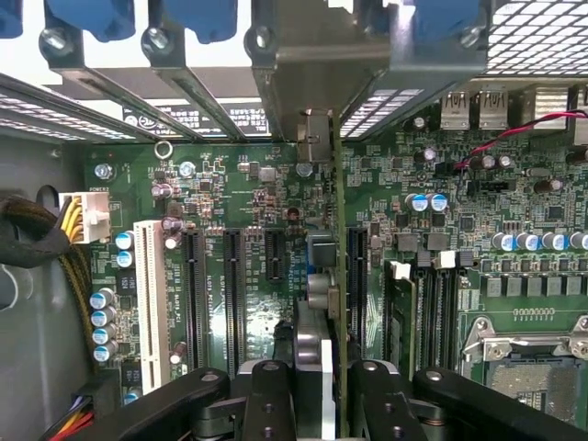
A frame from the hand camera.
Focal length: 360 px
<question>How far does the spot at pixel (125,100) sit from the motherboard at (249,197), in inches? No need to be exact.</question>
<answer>3 inches</answer>
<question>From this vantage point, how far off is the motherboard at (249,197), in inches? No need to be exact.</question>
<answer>7 inches</answer>
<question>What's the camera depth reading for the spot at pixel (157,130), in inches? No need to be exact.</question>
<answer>6 inches</answer>
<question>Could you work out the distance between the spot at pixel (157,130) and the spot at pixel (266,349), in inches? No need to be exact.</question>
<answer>5 inches</answer>
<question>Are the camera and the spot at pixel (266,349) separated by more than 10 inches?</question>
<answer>no</answer>
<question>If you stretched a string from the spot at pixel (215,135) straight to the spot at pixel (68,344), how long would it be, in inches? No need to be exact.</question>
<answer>5 inches</answer>
